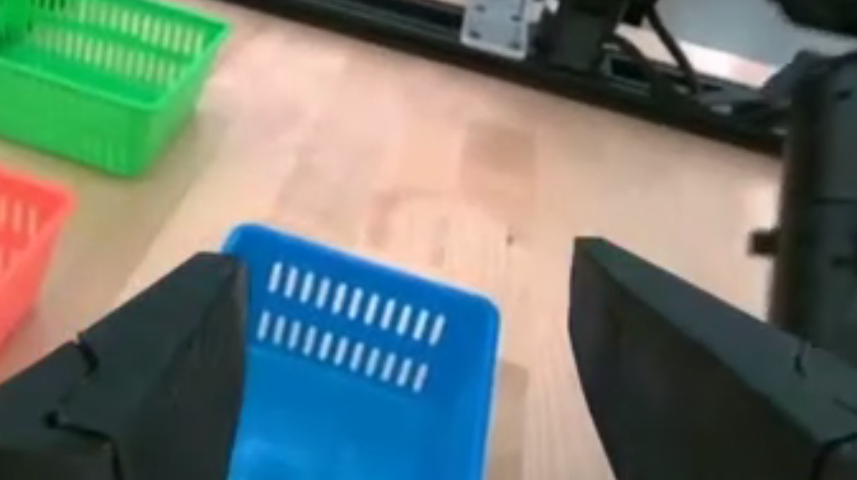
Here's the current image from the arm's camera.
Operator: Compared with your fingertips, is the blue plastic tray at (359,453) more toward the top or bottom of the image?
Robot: The blue plastic tray at (359,453) is nearer the bottom of the image than the fingertips.
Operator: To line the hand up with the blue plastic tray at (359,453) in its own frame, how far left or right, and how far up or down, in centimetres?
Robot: It's 0.1 centimetres right and 17.7 centimetres down in the gripper's frame.
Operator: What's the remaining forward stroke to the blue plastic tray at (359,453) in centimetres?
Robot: 16.3 centimetres along the approach axis.
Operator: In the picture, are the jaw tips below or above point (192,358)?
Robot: In the picture, the jaw tips are above point (192,358).
